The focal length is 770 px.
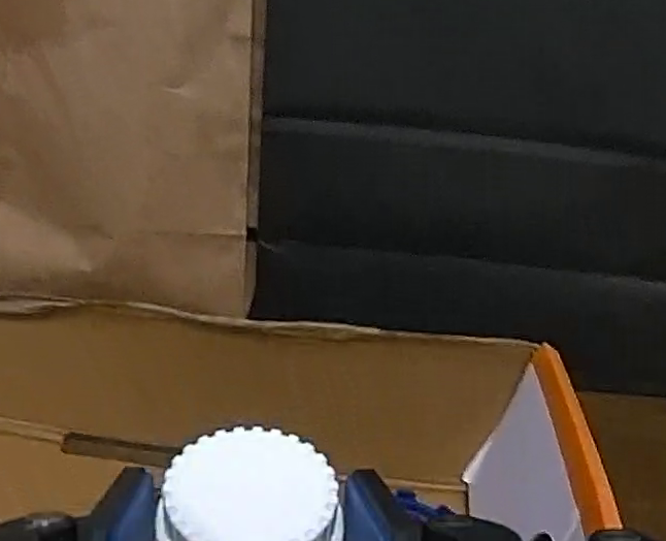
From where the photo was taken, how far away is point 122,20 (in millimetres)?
405

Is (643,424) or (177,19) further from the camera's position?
(177,19)

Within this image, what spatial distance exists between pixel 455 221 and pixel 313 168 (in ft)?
0.242

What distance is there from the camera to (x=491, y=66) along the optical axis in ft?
1.148

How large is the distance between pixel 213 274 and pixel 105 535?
1.102ft

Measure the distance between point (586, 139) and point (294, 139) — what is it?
142 millimetres

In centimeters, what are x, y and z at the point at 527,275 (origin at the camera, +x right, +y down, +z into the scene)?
(9.8, 0.2, 37.8)

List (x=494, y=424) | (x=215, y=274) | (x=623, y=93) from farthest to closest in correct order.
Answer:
1. (x=215, y=274)
2. (x=623, y=93)
3. (x=494, y=424)

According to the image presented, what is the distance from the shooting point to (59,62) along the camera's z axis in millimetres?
417

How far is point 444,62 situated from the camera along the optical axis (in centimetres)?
35.2

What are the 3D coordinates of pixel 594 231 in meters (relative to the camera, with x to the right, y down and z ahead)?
(0.131, -0.020, 0.367)

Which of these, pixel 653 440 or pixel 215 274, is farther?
pixel 215 274

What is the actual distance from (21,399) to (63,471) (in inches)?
1.55

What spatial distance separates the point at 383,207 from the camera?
377mm

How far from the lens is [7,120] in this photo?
1.438 feet

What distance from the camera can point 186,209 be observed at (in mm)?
425

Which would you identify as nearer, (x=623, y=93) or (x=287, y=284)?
(x=623, y=93)

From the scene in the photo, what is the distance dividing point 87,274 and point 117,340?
0.159 metres

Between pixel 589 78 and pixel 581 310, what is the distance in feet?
0.381

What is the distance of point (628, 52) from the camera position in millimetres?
338

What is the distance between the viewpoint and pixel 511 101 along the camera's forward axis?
35.4 centimetres

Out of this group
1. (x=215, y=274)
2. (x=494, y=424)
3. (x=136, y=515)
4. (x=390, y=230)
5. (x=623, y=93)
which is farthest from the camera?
(x=215, y=274)

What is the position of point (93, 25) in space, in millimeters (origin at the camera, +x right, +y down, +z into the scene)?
(-134, -142, 408)
